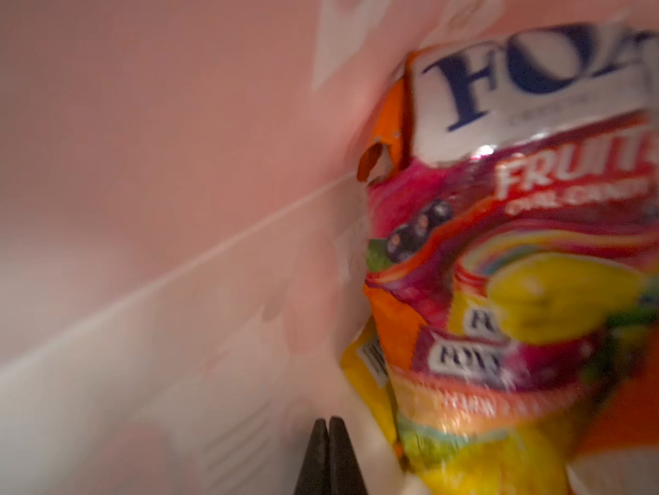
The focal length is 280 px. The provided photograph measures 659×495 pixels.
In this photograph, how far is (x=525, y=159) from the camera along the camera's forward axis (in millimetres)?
72

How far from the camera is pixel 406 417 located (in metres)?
0.102

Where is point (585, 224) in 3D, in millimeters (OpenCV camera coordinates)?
(64, -5, 71)

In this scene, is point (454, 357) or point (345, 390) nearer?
point (454, 357)

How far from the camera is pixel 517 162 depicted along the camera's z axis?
2.84 inches

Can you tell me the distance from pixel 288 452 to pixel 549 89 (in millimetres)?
130

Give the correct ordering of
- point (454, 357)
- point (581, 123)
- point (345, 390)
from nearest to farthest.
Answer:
point (581, 123), point (454, 357), point (345, 390)

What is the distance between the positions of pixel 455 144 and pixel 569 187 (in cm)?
2.9

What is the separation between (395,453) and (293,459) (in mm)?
43

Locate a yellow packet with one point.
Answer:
(365, 368)

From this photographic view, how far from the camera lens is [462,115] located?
77 millimetres

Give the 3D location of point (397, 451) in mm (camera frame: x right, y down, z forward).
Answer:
(28, 79, 109)

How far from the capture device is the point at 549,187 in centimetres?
7.1

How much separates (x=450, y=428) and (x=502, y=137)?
0.291ft

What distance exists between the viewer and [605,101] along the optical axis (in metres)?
0.067

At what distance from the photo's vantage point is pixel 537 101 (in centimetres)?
7.1

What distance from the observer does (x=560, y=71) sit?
0.071 m
